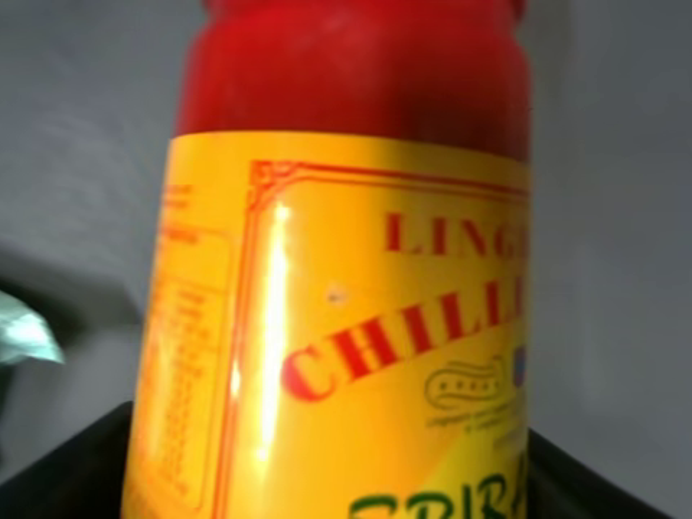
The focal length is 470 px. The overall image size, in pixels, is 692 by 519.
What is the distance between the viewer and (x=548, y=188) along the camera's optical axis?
0.402ft

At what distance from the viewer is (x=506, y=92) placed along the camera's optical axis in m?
0.068

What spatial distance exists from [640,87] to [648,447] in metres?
0.099

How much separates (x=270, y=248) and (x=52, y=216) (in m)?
0.090

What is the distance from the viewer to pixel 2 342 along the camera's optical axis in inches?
4.48

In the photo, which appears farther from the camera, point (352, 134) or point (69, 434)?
point (69, 434)

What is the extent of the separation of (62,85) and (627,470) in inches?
7.33

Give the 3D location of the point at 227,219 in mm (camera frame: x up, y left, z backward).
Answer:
(5, 16, -60)

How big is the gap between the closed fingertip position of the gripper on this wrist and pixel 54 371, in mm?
81

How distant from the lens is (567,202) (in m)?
0.124

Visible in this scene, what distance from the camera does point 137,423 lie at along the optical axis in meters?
0.066

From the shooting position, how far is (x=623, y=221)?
0.125m

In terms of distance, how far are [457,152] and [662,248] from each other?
9.4 cm

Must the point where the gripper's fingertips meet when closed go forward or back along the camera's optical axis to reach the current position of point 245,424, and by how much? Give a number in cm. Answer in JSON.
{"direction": "back", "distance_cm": 3.9}

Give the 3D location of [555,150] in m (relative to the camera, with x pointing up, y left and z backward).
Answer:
(0.027, -0.052, -0.121)

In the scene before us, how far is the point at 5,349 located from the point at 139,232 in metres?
0.048

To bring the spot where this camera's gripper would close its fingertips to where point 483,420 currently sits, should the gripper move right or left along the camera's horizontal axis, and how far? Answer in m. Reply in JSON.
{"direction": "right", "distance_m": 0.026}

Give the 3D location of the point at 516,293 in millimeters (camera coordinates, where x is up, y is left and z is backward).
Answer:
(-5, -24, -68)

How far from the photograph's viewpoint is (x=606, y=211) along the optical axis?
12.5cm

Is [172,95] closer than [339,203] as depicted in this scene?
No

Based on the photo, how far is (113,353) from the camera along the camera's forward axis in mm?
125

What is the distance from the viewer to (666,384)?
0.135 metres

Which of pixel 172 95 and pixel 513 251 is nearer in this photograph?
pixel 513 251

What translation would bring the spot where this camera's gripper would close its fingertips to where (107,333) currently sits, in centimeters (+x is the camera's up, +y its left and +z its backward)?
(1.4, 5.7, -3.0)
